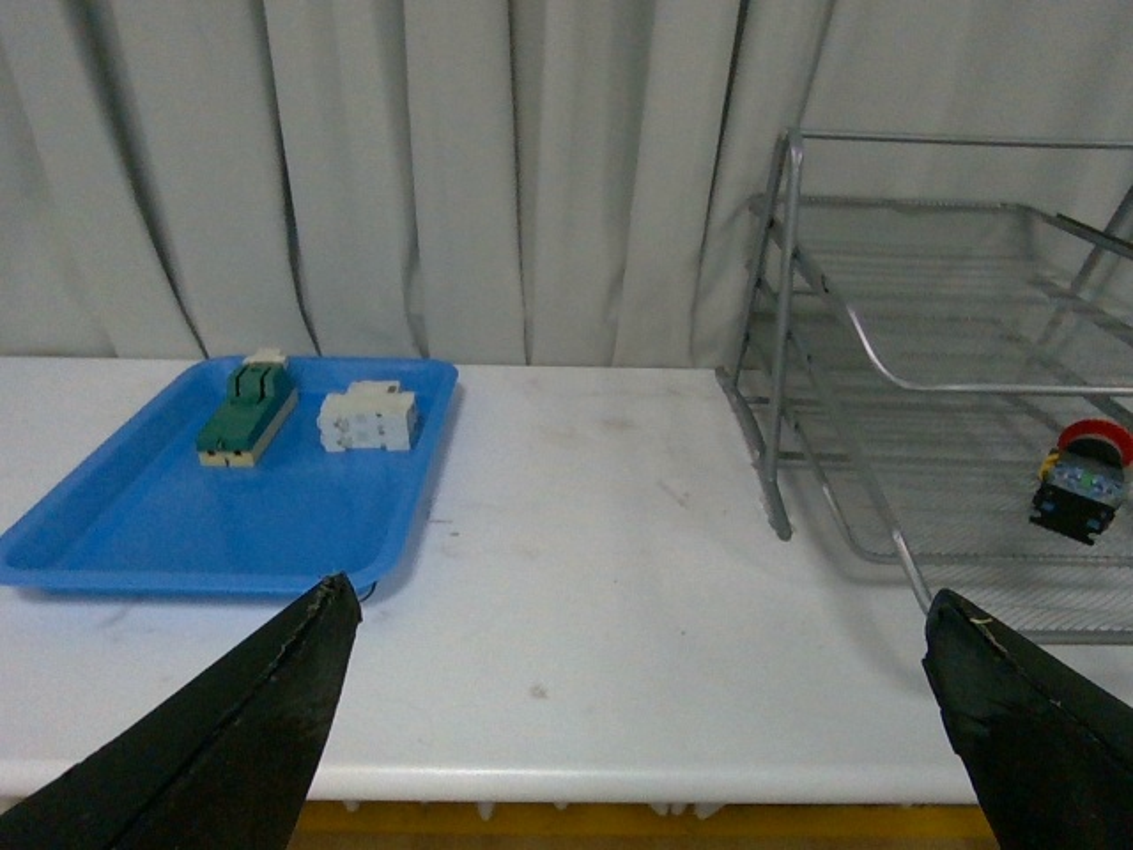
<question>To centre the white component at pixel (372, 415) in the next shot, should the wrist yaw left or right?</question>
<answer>Left.</answer>
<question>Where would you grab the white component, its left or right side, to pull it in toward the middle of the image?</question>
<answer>Right.</answer>
